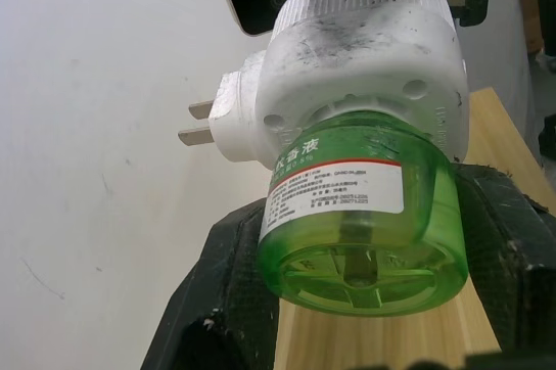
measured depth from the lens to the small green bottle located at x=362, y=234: 6.5 centimeters
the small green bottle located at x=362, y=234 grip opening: 3.7 centimeters
